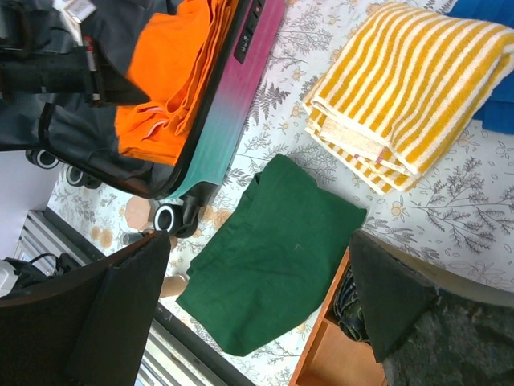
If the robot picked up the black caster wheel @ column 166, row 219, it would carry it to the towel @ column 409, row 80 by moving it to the right in the frame.
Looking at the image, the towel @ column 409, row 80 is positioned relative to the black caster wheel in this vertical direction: up.
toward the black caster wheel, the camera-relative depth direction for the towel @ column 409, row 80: farther
